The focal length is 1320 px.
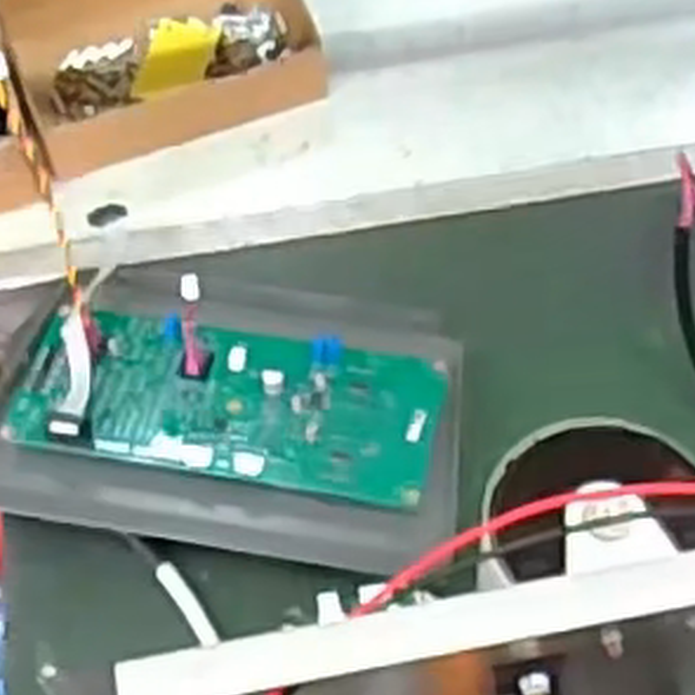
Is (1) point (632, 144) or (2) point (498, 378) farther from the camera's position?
(1) point (632, 144)

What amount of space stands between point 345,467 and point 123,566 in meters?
0.116

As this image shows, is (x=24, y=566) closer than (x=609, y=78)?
Yes

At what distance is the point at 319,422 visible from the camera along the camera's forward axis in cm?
62.0

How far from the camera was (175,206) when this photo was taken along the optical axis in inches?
29.38

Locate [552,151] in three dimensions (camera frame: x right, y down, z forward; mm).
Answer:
(116, -111, 747)

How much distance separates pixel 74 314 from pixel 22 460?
3.04 inches

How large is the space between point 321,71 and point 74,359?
254mm

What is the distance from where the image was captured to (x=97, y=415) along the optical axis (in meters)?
0.625

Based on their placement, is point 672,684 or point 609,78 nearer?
point 672,684

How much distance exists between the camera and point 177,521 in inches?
24.33

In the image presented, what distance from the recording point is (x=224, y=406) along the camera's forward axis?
62.7cm

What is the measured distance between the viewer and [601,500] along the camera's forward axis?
43.3 centimetres

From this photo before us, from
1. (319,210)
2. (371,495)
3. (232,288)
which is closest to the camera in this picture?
(371,495)

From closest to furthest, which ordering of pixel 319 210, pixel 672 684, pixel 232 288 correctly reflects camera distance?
pixel 672 684, pixel 232 288, pixel 319 210

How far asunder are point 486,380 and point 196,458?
0.478 feet

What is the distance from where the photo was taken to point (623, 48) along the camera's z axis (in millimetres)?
791

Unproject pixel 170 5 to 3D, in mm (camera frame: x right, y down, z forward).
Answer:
(-110, -214, 816)

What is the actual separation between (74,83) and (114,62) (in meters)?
0.028

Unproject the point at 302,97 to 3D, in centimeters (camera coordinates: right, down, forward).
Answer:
(-2.7, -14.9, 78.4)

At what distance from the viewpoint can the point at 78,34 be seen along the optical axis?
807mm

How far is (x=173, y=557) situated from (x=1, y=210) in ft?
0.777

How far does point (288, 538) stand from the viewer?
60.7cm
